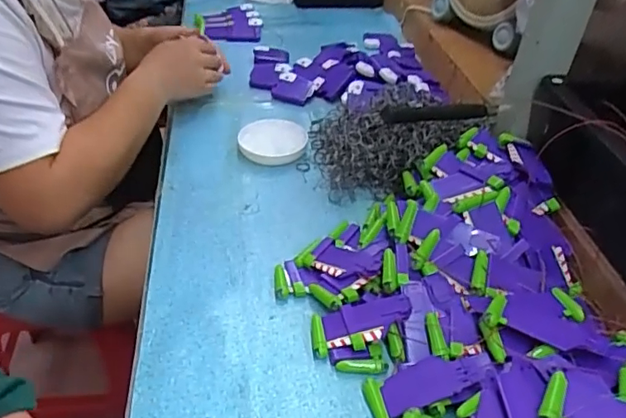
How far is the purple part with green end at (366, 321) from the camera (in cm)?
47.1
